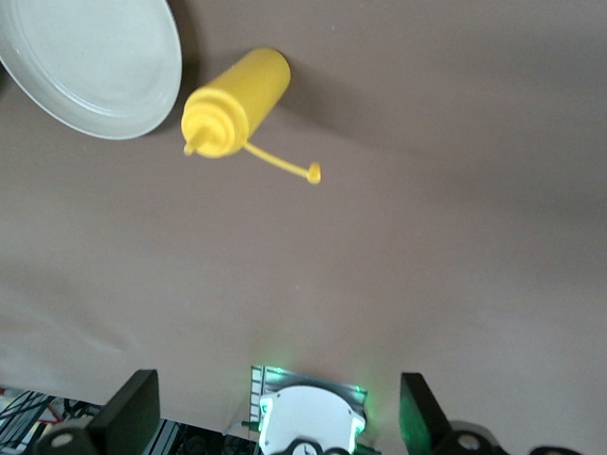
What's the depth of the spot at pixel (192, 142) in this frame? Round it.

28 centimeters.

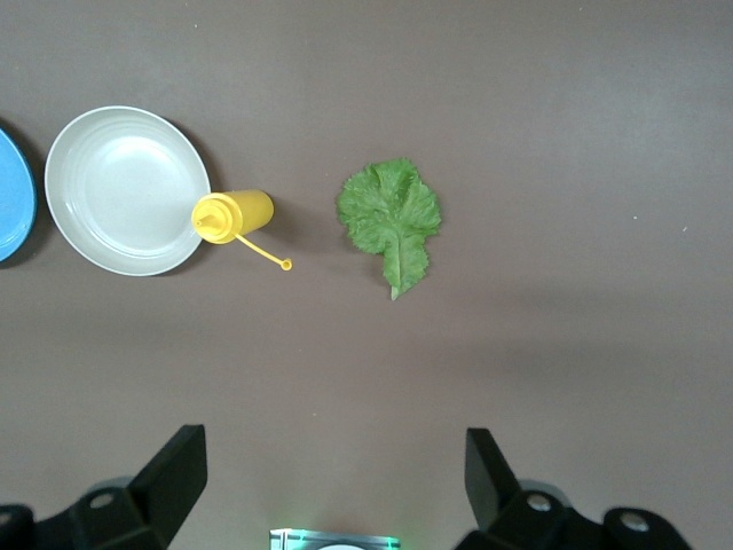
What's the depth of the spot at pixel (282, 22) in this frame? Round it.

50 centimeters.

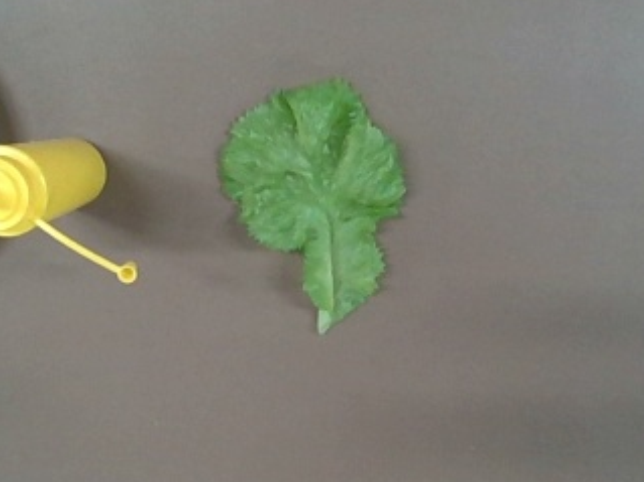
What's the depth of the spot at pixel (548, 152) in this frame? Round it.

54 centimeters.

